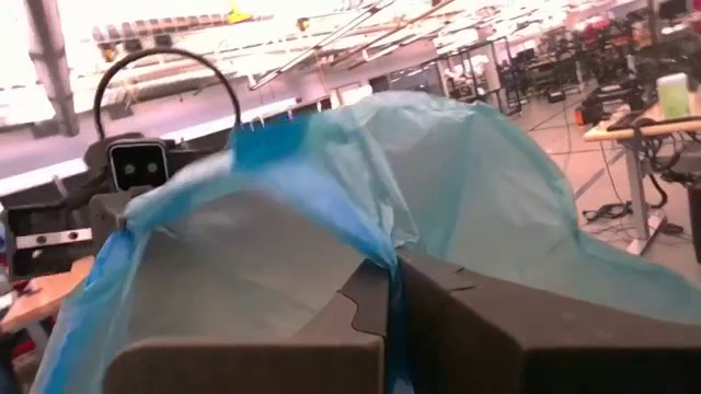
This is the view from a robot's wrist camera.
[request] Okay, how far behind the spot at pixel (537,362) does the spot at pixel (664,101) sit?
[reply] around 178.8 cm
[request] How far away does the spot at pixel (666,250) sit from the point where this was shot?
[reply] around 224.6 cm
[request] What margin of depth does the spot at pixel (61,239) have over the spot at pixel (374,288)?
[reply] around 21.3 cm
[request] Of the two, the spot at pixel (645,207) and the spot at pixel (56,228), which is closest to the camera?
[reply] the spot at pixel (56,228)
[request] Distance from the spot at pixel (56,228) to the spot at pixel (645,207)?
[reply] around 302.0 cm
